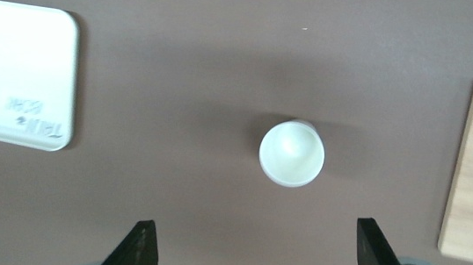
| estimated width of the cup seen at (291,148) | 77 millimetres |
